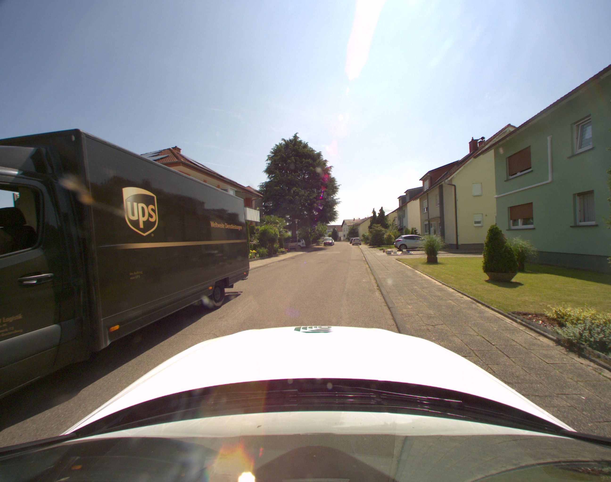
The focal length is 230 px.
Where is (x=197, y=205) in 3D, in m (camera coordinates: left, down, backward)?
(2.26, -0.68, -4.61)

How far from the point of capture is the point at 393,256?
1661cm

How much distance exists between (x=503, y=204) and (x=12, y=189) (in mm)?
17759

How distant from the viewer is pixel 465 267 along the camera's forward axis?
9.56 meters

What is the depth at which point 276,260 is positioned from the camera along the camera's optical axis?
1785 cm

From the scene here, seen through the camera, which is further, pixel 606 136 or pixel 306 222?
pixel 306 222

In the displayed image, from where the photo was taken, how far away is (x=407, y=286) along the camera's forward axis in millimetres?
6687

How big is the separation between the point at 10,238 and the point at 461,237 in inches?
959

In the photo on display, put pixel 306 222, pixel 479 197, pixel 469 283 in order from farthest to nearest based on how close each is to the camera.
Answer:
pixel 306 222 → pixel 479 197 → pixel 469 283

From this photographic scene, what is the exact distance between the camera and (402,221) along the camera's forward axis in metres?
41.2

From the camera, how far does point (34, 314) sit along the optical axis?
2.06 metres

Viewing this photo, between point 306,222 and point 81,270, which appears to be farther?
point 306,222

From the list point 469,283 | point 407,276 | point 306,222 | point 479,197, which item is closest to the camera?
point 469,283

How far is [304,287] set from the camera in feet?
23.7

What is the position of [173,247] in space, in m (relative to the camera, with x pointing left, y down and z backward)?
(2.26, 0.12, -3.79)

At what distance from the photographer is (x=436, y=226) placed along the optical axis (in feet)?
79.7

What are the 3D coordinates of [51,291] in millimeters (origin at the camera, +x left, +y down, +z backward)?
(2462, 490, -2175)

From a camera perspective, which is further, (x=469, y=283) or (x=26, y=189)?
(x=469, y=283)

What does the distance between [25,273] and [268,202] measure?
34.5m

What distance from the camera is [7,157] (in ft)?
7.98

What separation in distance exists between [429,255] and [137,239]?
481 inches

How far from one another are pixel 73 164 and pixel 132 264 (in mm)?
1303

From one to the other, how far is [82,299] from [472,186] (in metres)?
24.9
